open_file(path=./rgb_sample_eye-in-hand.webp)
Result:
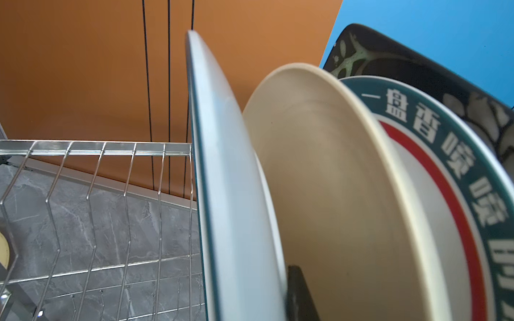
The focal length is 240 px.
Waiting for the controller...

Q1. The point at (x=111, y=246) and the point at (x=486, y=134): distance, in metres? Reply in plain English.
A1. Straight-line distance, the point at (x=111, y=246) to the point at (x=486, y=134): 0.563 metres.

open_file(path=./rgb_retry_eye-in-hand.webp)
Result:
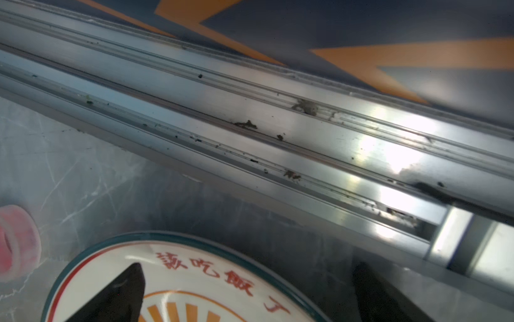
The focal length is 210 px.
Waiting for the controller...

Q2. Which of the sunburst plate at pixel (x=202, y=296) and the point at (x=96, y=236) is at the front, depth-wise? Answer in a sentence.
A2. Of the two, the sunburst plate at pixel (x=202, y=296) and the point at (x=96, y=236), the one nearest the camera is the sunburst plate at pixel (x=202, y=296).

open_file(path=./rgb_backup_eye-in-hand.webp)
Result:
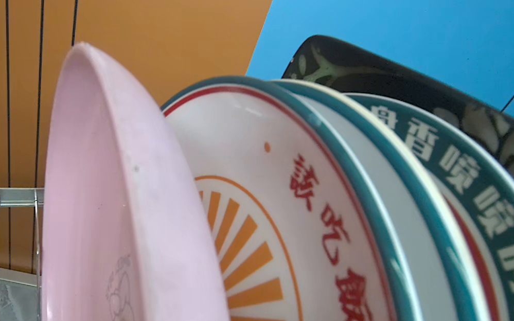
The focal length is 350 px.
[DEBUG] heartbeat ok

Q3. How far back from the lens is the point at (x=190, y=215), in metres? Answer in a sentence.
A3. The point at (x=190, y=215) has a depth from the camera of 0.073 metres.

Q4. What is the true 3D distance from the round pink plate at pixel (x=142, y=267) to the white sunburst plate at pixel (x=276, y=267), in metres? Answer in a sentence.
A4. A string stretched from the round pink plate at pixel (x=142, y=267) to the white sunburst plate at pixel (x=276, y=267) would measure 0.072 metres.

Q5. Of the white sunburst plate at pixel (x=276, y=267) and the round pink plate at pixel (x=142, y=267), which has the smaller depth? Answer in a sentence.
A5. In the comparison between the white sunburst plate at pixel (x=276, y=267) and the round pink plate at pixel (x=142, y=267), the closer to the camera is the round pink plate.

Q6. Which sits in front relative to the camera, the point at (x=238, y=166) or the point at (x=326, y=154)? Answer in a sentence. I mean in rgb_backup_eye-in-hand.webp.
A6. Of the point at (x=238, y=166) and the point at (x=326, y=154), the one in front from the camera's view is the point at (x=326, y=154).

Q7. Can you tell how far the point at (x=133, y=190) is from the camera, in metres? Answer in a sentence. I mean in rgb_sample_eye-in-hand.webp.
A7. The camera depth at the point at (x=133, y=190) is 0.594 metres.

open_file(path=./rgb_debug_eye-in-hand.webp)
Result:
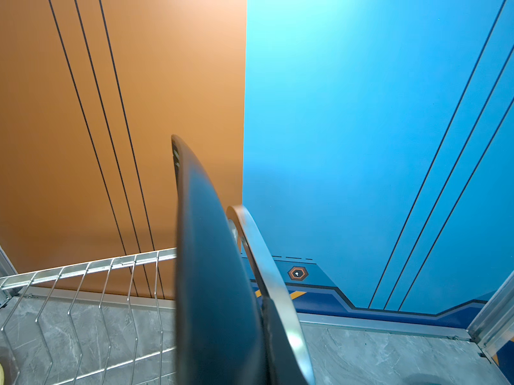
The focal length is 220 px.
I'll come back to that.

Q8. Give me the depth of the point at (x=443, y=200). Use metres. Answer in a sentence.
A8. The point at (x=443, y=200) appears at a camera distance of 0.412 metres.

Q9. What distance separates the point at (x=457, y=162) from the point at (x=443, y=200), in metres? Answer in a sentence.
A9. The 3D distance between the point at (x=457, y=162) and the point at (x=443, y=200) comes to 0.071 metres.

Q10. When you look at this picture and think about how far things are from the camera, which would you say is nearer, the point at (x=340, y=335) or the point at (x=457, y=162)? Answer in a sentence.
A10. Of the point at (x=340, y=335) and the point at (x=457, y=162), the lower depth value goes to the point at (x=457, y=162).

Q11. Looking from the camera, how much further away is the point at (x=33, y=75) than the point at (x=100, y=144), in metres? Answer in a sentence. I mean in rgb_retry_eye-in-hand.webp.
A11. The offset in depth of the point at (x=33, y=75) relative to the point at (x=100, y=144) is 0.022 metres.

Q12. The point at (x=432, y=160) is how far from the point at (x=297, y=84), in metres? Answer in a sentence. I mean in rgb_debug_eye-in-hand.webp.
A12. The distance from the point at (x=297, y=84) to the point at (x=432, y=160) is 0.259 metres.

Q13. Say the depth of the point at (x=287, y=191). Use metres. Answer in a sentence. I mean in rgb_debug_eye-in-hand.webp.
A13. The camera depth at the point at (x=287, y=191) is 0.412 metres.

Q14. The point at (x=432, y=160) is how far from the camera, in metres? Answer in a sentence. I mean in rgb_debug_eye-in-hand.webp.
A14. Relative to the camera, the point at (x=432, y=160) sits at a depth of 0.376 metres.

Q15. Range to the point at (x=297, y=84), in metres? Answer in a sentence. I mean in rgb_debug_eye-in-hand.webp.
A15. The camera sees the point at (x=297, y=84) at a depth of 0.324 metres.

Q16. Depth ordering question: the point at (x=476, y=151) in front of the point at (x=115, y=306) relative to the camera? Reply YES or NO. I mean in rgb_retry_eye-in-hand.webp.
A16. NO

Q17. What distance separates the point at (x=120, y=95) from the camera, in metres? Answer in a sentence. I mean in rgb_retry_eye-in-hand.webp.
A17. The distance between the lens and the point at (x=120, y=95) is 0.132 metres.

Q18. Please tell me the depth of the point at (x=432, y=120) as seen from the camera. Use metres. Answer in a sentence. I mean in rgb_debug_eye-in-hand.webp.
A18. As far as I can tell, the point at (x=432, y=120) is 0.345 metres from the camera.

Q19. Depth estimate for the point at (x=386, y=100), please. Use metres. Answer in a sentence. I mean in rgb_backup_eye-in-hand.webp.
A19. The point at (x=386, y=100) is at a depth of 0.171 metres.

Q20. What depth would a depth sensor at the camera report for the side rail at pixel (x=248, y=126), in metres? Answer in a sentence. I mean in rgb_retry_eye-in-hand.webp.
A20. The side rail at pixel (x=248, y=126) has a depth from the camera of 0.124 metres.

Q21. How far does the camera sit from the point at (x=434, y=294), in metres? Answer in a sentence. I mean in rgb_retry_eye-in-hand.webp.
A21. The camera depth at the point at (x=434, y=294) is 0.097 metres.

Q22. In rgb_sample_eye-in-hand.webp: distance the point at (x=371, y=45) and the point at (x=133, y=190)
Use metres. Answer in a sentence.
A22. Going straight from the point at (x=371, y=45) to the point at (x=133, y=190) covers 0.588 metres.

